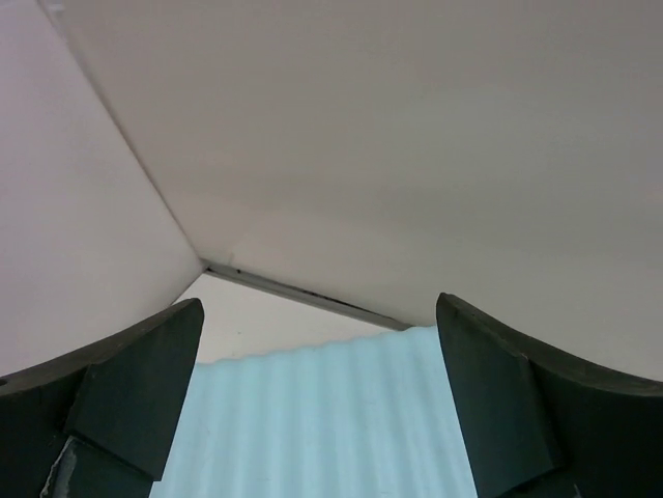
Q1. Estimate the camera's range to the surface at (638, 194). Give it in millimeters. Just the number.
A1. 398

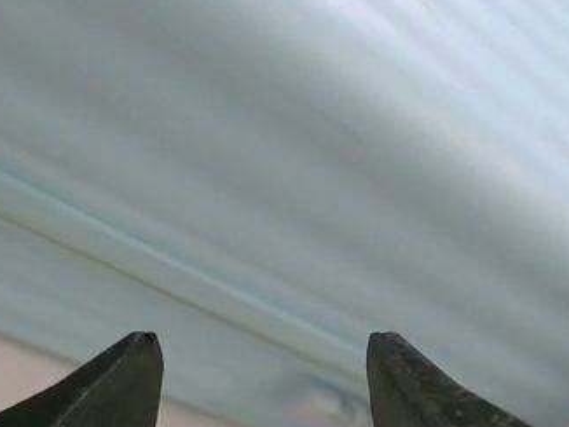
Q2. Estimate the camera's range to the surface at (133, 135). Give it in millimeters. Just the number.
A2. 219

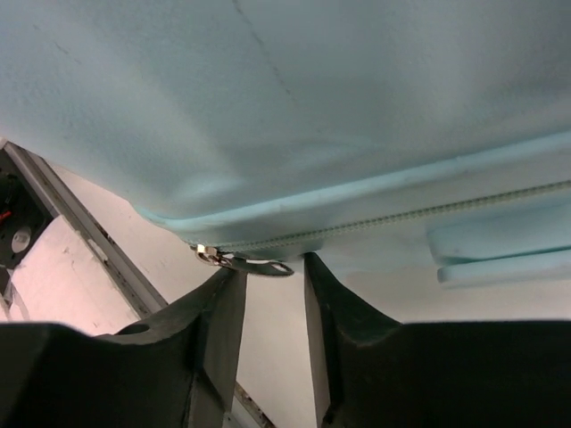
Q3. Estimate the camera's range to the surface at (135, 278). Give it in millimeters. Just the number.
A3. 296

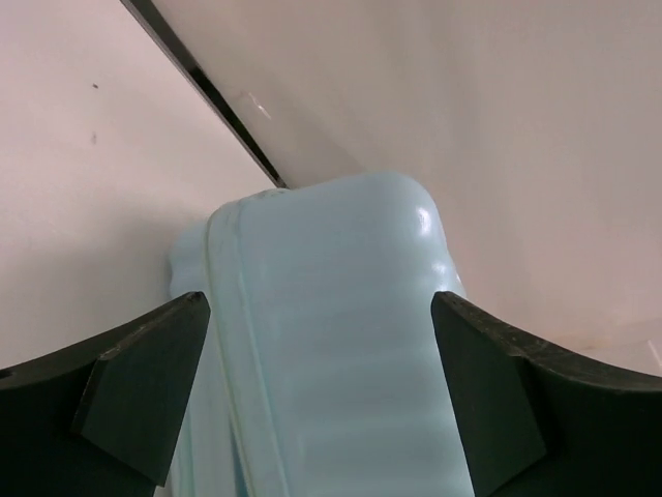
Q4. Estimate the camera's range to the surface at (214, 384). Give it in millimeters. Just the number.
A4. 288

